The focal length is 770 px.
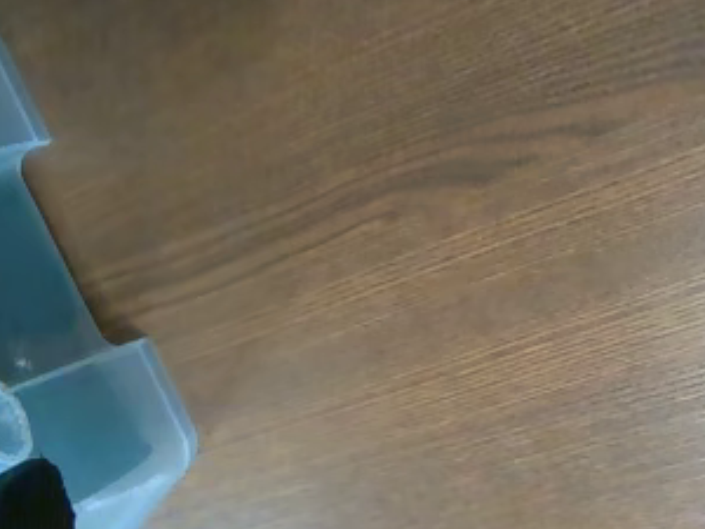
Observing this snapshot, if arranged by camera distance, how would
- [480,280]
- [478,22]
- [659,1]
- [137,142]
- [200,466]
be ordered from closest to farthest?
[659,1]
[478,22]
[480,280]
[137,142]
[200,466]

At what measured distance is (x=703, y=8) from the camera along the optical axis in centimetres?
27.9

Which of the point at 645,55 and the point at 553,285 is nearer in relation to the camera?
the point at 645,55

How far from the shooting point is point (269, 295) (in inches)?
14.19

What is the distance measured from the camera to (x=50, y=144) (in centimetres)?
37.9

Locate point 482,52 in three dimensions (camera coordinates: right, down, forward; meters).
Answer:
(0.054, -0.088, 0.308)

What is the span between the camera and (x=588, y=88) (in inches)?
11.73

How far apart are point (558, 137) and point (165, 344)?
21.0 cm

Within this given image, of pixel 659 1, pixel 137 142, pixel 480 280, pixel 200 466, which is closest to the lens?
pixel 659 1

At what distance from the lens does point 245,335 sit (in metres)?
0.369

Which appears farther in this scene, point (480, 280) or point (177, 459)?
point (177, 459)

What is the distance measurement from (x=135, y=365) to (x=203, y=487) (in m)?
0.071

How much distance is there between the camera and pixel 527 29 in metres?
0.301

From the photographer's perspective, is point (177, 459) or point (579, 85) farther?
point (177, 459)

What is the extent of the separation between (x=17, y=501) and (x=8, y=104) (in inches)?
12.97

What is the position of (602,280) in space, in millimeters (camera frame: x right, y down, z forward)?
(105, 7, 313)

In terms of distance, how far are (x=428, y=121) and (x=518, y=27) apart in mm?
54

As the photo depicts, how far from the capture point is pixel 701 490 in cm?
31.9

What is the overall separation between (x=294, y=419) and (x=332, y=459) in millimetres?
26

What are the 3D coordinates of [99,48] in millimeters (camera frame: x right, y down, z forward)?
(-116, -100, 360)

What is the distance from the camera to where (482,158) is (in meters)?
0.317

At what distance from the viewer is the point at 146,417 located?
1.233 ft

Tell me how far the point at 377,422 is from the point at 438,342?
5.0 cm
